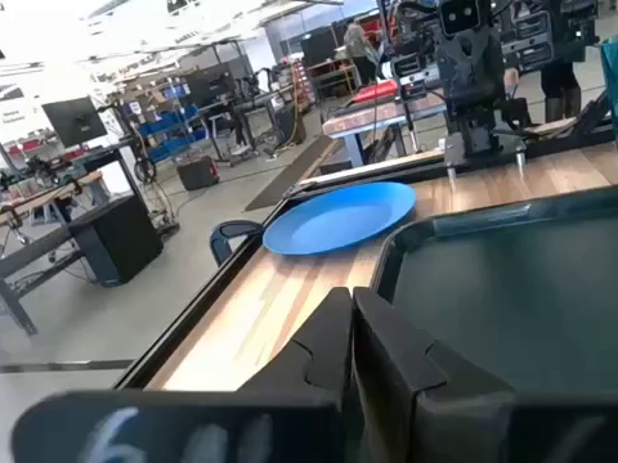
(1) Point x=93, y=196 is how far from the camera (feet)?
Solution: Point x=93, y=196 sits about 13.1ft away.
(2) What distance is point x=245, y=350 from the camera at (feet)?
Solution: 1.4ft, roughly.
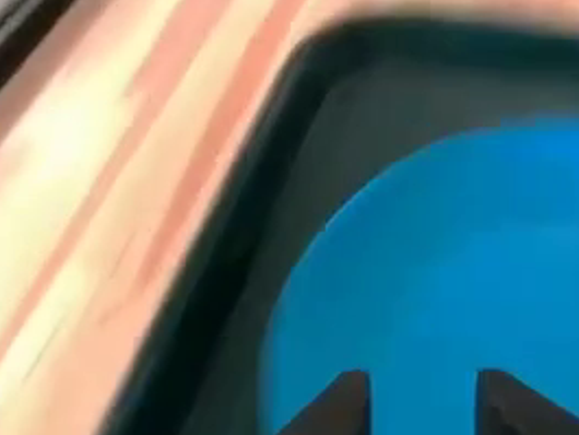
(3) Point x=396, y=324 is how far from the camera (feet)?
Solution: Point x=396, y=324 sits about 0.9ft away.
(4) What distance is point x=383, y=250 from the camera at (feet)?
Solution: 1.0ft, roughly.
